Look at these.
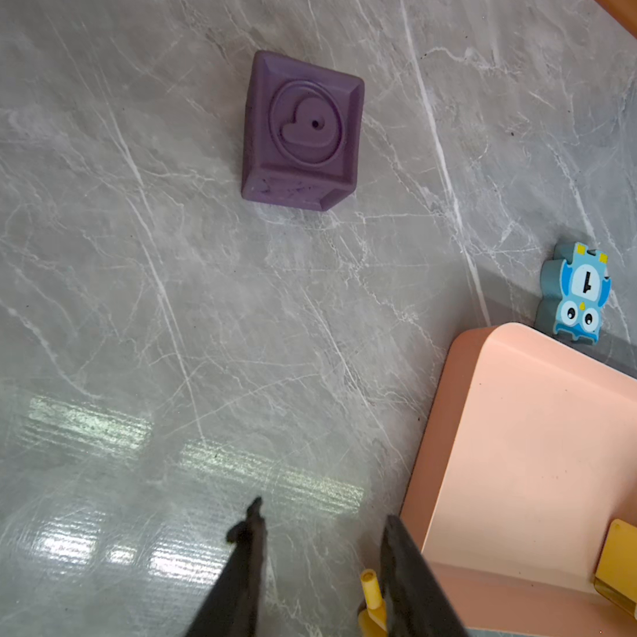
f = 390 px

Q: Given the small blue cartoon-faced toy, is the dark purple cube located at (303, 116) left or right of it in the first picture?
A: left
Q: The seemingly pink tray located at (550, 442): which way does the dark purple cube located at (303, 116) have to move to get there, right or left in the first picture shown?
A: right
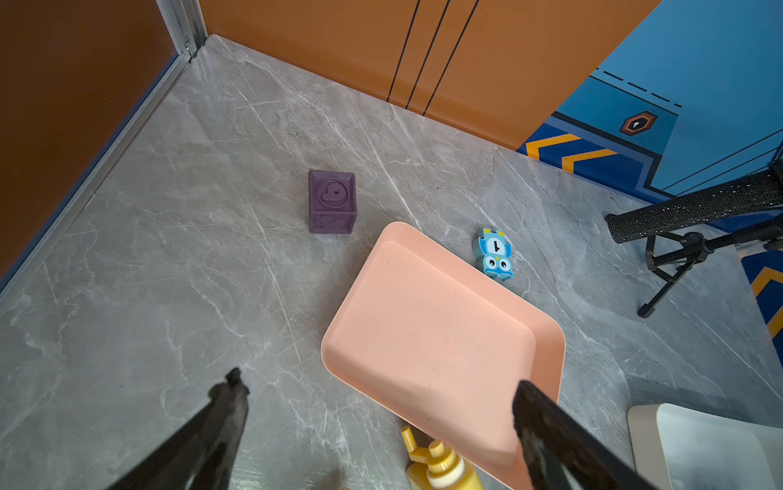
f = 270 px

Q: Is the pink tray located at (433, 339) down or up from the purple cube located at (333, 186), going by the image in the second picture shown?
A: down
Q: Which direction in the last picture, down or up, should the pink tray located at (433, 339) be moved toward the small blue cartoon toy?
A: up
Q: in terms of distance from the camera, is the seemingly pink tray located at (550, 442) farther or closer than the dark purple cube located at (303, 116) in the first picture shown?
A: farther
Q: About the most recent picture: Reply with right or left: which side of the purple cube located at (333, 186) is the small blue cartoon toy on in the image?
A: right
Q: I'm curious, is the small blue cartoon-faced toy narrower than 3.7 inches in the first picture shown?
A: yes
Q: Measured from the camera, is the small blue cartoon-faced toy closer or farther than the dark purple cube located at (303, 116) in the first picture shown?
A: farther
